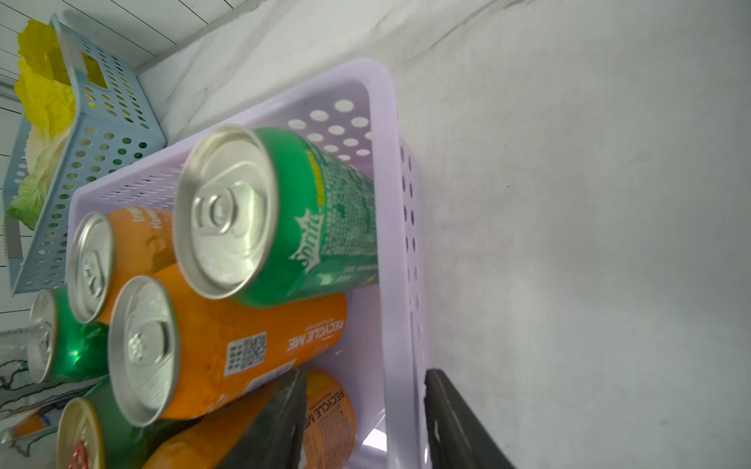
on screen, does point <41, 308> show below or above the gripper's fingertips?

Above

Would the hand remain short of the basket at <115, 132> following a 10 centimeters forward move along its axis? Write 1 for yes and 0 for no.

1

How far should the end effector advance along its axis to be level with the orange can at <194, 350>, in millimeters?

7 millimeters

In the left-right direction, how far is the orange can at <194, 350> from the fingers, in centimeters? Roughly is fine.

Left by 7 centimeters

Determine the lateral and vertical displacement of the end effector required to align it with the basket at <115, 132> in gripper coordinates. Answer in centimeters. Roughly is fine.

Left by 28 centimeters, up by 5 centimeters

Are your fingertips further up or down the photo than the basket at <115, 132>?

Down

